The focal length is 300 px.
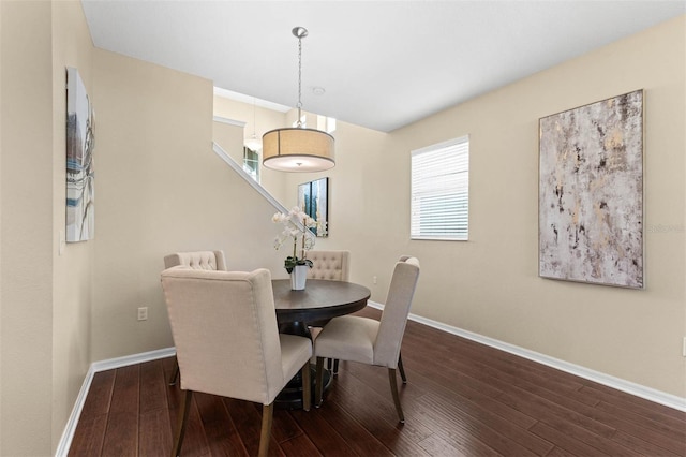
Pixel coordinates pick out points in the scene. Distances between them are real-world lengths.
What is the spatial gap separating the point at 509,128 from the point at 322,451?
10.9 feet

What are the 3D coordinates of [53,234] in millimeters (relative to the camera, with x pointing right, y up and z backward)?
(-1398, -28, -1466)

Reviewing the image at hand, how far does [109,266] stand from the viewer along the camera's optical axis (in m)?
2.69

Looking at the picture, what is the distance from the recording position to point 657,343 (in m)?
2.27

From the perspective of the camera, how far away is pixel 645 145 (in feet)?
7.59

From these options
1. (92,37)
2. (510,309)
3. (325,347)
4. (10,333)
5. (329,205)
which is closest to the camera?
(10,333)

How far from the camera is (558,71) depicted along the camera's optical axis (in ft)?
9.25

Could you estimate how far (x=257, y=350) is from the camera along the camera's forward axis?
1.45 meters

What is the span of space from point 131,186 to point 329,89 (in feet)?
7.22

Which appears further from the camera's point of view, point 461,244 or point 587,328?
point 461,244

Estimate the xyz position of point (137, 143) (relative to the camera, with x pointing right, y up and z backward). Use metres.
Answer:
(-1.91, 0.79, -2.82)

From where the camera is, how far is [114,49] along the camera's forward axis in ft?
8.78

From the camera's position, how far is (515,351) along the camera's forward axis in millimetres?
3096

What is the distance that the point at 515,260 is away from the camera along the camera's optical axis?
315 centimetres

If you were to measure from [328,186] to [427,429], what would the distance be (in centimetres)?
476

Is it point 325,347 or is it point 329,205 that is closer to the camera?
point 325,347

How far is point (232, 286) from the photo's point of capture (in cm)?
138

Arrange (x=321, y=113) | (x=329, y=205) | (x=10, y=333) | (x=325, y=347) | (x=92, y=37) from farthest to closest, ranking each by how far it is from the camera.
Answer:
(x=329, y=205), (x=321, y=113), (x=92, y=37), (x=325, y=347), (x=10, y=333)

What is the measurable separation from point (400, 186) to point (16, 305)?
4010mm

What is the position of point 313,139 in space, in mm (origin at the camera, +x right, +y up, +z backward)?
(-227, 682, -2344)

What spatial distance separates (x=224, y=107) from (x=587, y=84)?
269 inches

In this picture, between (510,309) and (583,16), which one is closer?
(583,16)

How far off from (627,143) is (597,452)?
2.17 m
